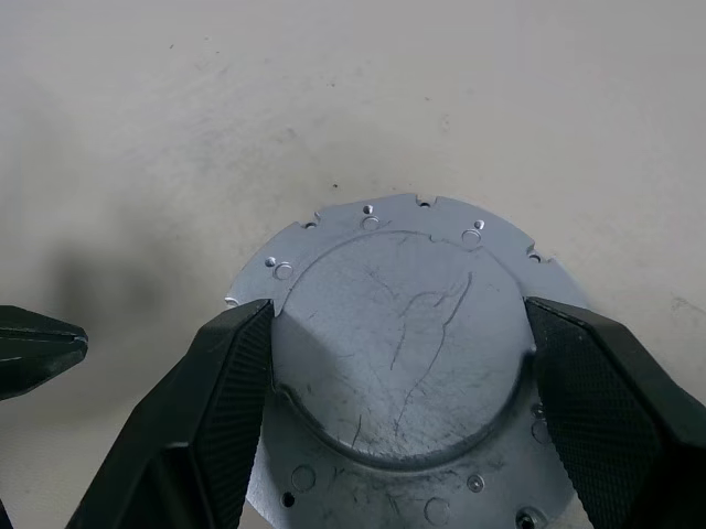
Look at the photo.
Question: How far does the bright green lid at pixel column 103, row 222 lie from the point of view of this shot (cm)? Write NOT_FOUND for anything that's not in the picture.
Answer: NOT_FOUND

Question: Give a pixel on the lid, and its distance along the optical axis in cm. Write NOT_FOUND for anything that's not in the picture.
Answer: column 403, row 363, 9cm

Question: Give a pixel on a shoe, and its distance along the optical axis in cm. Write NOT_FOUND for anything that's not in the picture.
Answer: NOT_FOUND

Question: Seen from the camera, which is farther off, the spot at pixel column 584, row 353 or the spot at pixel column 78, row 328?
Answer: The spot at pixel column 78, row 328 is further away.

